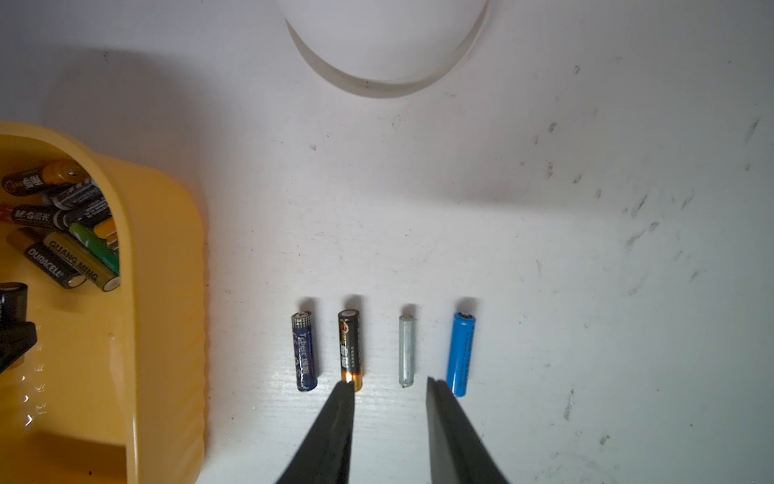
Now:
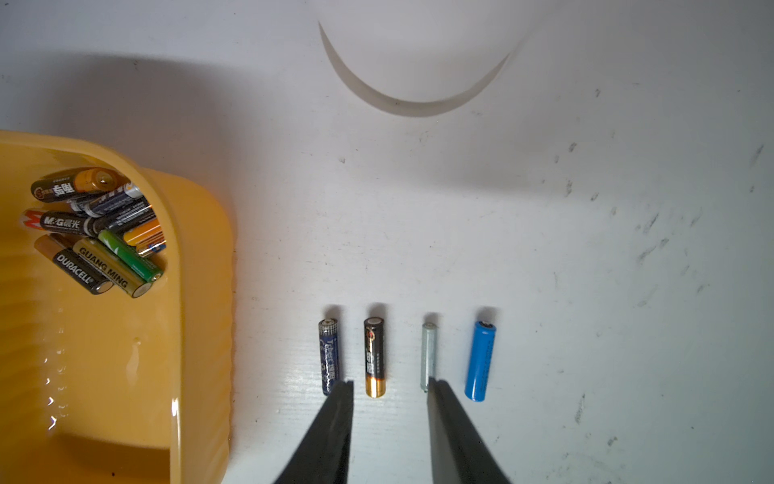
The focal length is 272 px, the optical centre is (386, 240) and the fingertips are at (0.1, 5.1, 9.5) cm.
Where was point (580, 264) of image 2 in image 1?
[564, 251]
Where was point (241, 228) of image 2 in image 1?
[213, 219]
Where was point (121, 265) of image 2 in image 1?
[92, 258]
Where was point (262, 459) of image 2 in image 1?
[238, 458]
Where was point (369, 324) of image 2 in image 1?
[343, 316]
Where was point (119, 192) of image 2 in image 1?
[86, 183]
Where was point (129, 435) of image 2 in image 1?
[108, 434]
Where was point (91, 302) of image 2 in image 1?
[64, 296]
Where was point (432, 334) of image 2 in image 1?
[409, 326]
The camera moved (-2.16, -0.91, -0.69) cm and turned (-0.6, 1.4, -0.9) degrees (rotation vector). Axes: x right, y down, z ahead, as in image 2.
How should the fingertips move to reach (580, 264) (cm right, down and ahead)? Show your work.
Match in image 1: (564, 251)
Lens distortion: small
With the camera's turn undone = (564, 251) rotated by (0.6, -1.4, 0.9) degrees = (554, 251)
Shift in x = 554 - 580 = -26 px
Pixels from centre = 554 - 386 = 168 px
Depth = (focal length · move right - pixels from centre · move ahead) / shift = (272 · (-2.16) - 168 · (-0.69)) / (-26) = (-587.52 - (-115.92)) / (-26) = -471.6 / (-26) = 18.1 cm
Right of the camera ≈ 13.0 cm
Down from the camera ≈ 1.5 cm
From the fingertips = (right, down, depth) - fingertips = (13.0, 1.5, 18.1) - (0.1, 5.1, 9.5) = (12.9, -3.6, 8.6) cm
Is that point where the fingertips would close? no
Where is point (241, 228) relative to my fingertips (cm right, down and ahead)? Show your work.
Match in image 1: (213, 219)
Lens distortion: small
With the camera's turn undone = (213, 219) rotated by (0.6, -1.4, 0.9) degrees = (204, 213)
Shift in x = 204 - 241 = -37 px
Pixels from centre = 204 - 386 = -182 px
Depth = (focal length · move right - pixels from centre · move ahead) / shift = (272 · (-2.16) - (-182) · (-0.69)) / (-37) = (-587.52 - 125.58) / (-37) = -713.1 / (-37) = 19.3 cm
Right of the camera = (x - centre x) · depth / focal length = (241 - 386) · 19.3 / 272 = -10.3 cm
Down from the camera = (y - centre y) · depth / focal length = (228 - 240) · 19.3 / 272 = -0.9 cm
From the fingertips = (right, down, depth) - fingertips = (-10.3, -0.9, 19.3) - (0.1, 5.1, 9.5) = (-10.4, -6.0, 9.8) cm
Is that point where the fingertips would close? no
